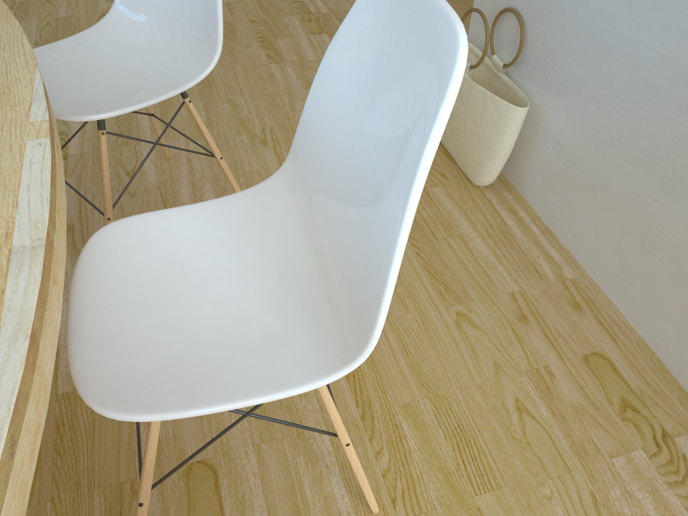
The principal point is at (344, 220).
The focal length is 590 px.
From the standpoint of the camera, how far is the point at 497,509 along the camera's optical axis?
44.1 inches

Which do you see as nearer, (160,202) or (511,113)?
(511,113)

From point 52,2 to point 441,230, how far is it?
2264mm

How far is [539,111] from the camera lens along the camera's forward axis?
1669 mm

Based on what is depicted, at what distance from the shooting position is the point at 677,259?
1.28 metres

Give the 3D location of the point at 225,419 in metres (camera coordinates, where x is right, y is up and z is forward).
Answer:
(-0.25, -0.42, 1.24)

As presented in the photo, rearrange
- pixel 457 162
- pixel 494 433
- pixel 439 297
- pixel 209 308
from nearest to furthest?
pixel 209 308, pixel 494 433, pixel 439 297, pixel 457 162

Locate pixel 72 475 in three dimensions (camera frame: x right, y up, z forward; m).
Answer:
(-0.52, -0.49, 1.15)

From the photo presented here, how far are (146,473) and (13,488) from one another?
19.0 inches

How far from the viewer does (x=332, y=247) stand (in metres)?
0.91

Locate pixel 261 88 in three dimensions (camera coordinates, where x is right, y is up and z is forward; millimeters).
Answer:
(-317, 505, 2275)

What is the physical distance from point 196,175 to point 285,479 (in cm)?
102

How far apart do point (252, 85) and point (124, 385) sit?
169 cm

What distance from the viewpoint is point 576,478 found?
1171mm

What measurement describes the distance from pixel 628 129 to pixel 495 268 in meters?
0.48

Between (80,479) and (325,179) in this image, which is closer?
(325,179)

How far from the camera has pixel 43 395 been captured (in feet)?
1.71

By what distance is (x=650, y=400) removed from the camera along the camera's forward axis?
131 cm

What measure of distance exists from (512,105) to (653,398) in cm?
79

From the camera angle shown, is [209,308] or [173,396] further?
[209,308]

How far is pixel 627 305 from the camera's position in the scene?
1.46m

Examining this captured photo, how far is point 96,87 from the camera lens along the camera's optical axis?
1.36 m

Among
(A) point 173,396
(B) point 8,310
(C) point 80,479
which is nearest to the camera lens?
(B) point 8,310
